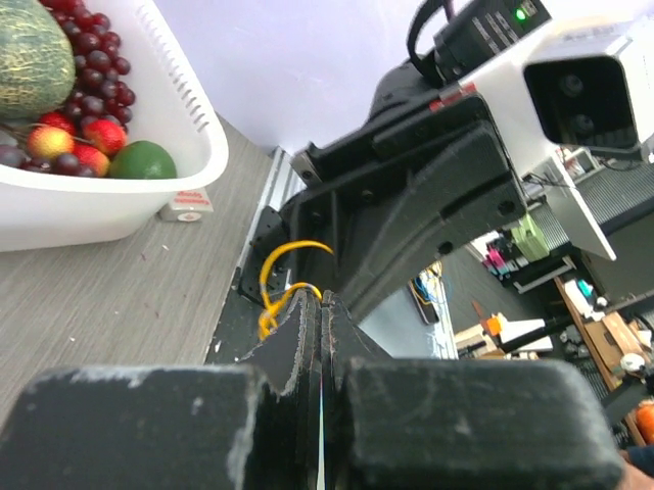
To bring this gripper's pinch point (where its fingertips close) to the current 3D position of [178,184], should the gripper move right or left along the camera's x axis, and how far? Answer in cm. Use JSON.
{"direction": "left", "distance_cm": 13.0}

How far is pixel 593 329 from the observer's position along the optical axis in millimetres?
2587

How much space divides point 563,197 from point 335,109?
58.6 centimetres

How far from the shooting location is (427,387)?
0.033m

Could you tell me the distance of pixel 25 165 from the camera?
0.331m

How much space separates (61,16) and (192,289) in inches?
13.04

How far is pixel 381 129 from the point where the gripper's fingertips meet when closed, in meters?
0.089

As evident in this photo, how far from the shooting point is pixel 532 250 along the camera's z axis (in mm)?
4391

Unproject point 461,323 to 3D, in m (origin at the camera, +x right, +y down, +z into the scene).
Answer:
(1.068, 0.608, 3.206)

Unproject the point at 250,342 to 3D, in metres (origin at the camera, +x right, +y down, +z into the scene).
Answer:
(-0.097, 0.121, 0.507)

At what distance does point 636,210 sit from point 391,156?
4.998 m

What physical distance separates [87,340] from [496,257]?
4692 millimetres

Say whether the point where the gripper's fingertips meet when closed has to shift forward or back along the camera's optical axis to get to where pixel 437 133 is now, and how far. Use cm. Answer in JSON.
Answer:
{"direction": "forward", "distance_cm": 2.4}

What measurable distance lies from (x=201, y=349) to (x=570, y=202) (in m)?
0.890

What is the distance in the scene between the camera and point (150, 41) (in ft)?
1.526

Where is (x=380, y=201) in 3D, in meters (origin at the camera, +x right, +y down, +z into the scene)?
(0.025, -0.022, 0.193)

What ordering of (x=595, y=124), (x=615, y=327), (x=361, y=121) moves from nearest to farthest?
(x=595, y=124), (x=361, y=121), (x=615, y=327)

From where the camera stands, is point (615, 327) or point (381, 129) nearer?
point (381, 129)

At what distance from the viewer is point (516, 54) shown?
0.173 meters

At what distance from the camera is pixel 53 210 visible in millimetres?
305

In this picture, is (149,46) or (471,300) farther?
(471,300)

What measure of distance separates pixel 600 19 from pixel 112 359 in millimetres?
428

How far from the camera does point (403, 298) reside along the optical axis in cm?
88.3

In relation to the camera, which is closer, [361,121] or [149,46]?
[149,46]

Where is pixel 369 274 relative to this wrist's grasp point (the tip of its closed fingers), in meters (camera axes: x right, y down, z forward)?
(0.021, -0.007, 0.019)

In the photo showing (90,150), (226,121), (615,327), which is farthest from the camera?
(615,327)

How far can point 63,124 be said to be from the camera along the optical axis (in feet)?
1.401
